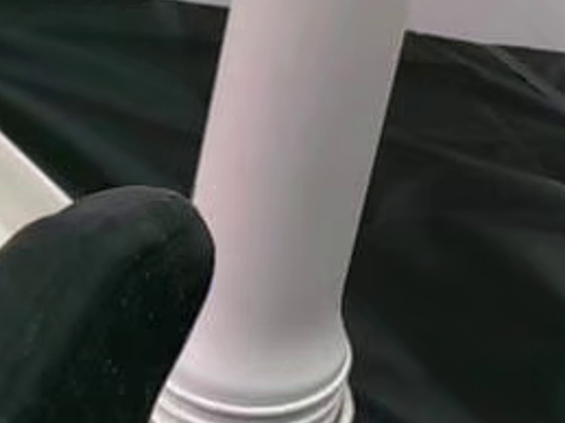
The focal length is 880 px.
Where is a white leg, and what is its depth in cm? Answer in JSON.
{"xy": [251, 421], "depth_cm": 19.2}
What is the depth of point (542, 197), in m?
0.48
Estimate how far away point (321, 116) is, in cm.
17.9
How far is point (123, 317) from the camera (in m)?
0.07
